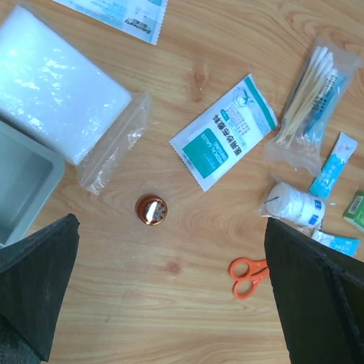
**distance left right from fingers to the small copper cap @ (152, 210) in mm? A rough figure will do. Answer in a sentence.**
Relative to the jaws, the side-to-side position of the small copper cap @ (152, 210) is 16 mm to the left.

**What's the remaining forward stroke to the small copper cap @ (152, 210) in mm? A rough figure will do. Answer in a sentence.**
Moving straight along its axis, the tool tip reaches the level of the small copper cap @ (152, 210) after 82 mm.

